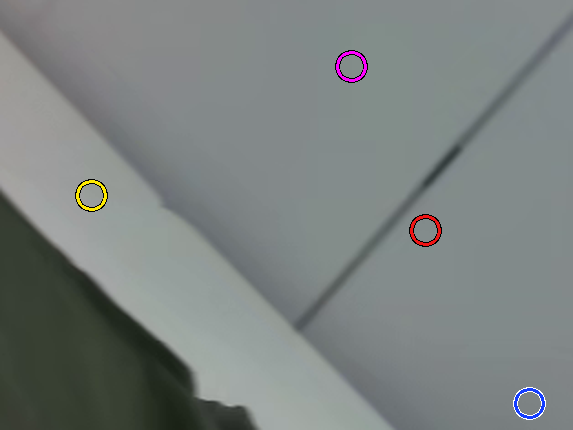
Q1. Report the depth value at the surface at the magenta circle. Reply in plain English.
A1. Measured from the camera, the surface at the magenta circle is 94.6 cm away.

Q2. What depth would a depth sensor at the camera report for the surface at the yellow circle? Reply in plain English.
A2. From the look of it, the surface at the yellow circle is 80.0 cm from the camera.

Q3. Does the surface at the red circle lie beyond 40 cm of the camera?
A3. yes

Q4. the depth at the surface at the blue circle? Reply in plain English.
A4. Relative to the camera, the surface at the blue circle sits at a depth of 87.0 cm.

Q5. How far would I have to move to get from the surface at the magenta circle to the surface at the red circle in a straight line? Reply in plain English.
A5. The Euclidean distance from the surface at the magenta circle to the surface at the red circle measures 15.6 cm.

